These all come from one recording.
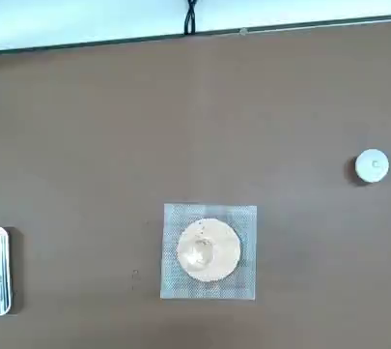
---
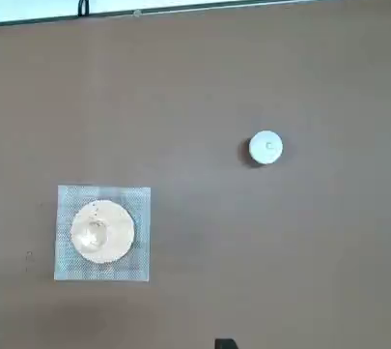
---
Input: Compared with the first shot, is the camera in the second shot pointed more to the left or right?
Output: right
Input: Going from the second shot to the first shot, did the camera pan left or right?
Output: left
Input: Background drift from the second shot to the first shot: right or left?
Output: right
